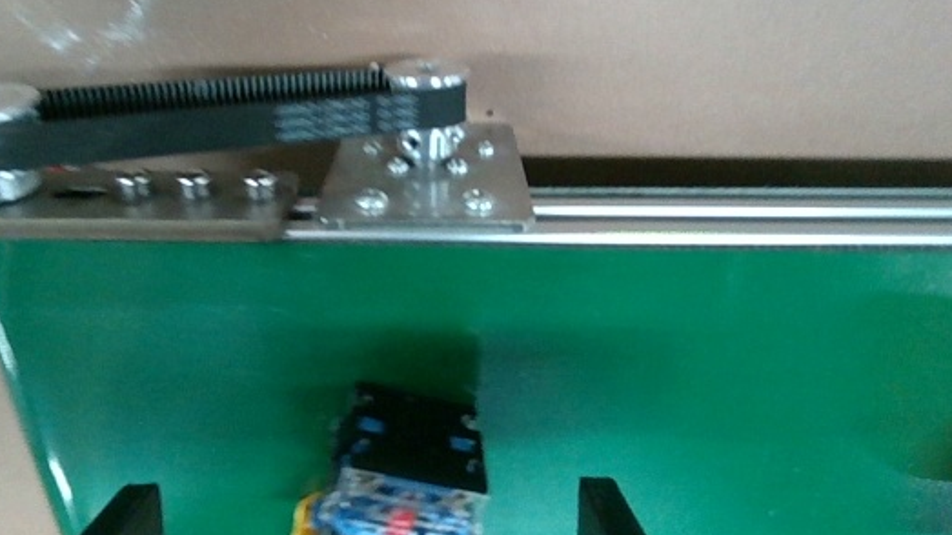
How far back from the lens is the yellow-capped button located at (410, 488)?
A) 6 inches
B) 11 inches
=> A
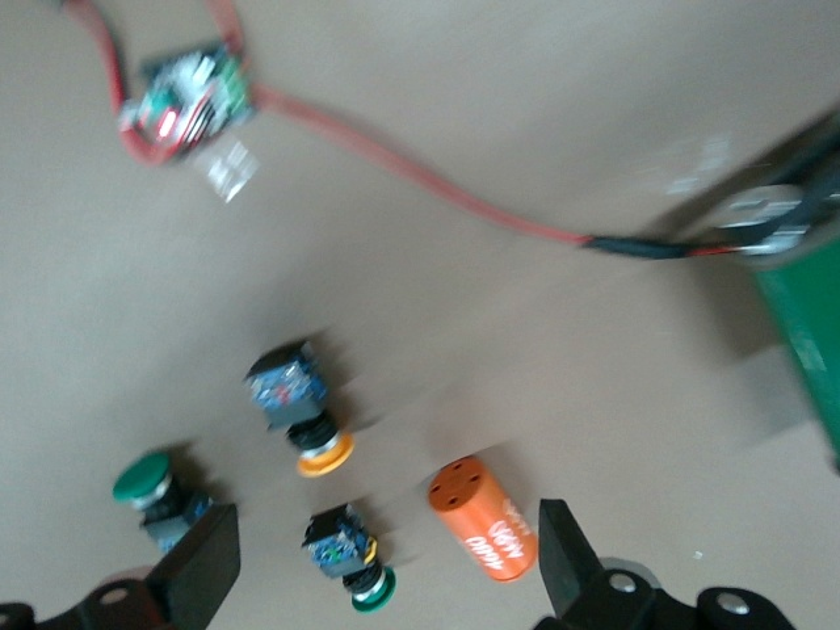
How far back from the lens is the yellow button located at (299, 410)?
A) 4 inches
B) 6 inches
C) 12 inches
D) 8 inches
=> C
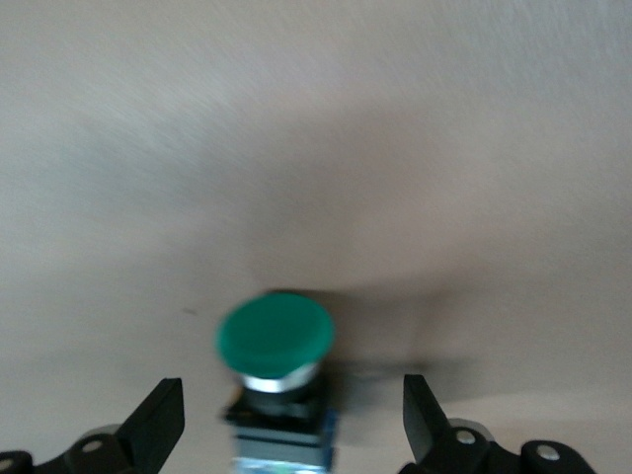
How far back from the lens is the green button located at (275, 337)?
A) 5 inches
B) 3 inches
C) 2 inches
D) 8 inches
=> A
